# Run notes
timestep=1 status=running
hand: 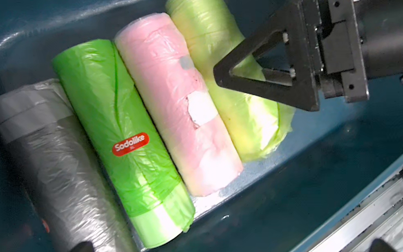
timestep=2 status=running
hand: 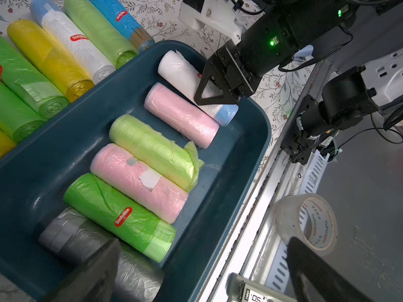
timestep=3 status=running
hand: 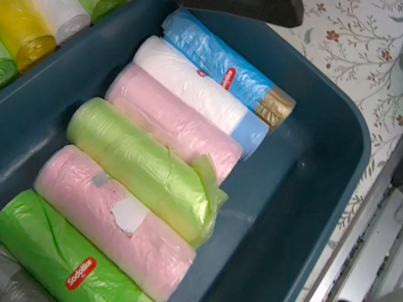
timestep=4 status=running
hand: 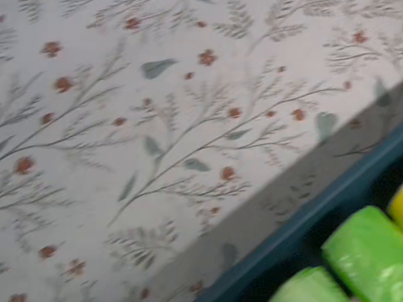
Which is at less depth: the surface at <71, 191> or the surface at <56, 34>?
The closer one is the surface at <71, 191>.
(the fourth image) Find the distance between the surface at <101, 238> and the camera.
I'd say 34.2 cm.
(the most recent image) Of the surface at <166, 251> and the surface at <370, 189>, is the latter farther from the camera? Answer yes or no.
No
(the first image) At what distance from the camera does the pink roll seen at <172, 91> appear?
Looks like 20.0 cm.
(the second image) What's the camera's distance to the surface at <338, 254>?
About 34.9 cm.
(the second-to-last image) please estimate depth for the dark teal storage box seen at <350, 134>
It's about 34.8 cm away.
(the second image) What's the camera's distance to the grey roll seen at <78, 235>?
I'd say 19.7 cm.
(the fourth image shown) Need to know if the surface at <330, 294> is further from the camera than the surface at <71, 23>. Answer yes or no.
No
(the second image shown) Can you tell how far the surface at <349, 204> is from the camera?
I'd say 40.0 cm.
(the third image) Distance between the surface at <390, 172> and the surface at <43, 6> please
It's about 41.1 cm.
